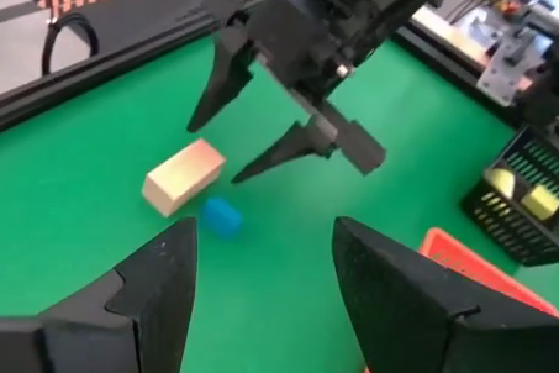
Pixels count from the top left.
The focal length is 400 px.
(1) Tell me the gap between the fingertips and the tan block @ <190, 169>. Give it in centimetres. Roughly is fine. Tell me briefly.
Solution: About 21 centimeters straight-line.
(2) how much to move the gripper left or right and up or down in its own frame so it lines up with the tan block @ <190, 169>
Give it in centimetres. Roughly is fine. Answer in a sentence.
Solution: Shift 4 centimeters left and 5 centimeters down.
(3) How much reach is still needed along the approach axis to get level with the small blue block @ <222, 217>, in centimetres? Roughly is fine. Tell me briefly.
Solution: Still 18 centimeters.
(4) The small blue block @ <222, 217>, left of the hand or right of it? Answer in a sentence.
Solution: It's left for the small blue block @ <222, 217>.
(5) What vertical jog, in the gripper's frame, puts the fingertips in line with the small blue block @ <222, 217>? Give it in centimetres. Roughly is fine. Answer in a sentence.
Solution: Shift 8 centimeters down.
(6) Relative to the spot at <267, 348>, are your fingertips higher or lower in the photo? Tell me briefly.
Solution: The fingertips are higher in the photo.
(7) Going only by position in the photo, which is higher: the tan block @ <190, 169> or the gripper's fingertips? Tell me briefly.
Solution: The tan block @ <190, 169> is higher in the photo.
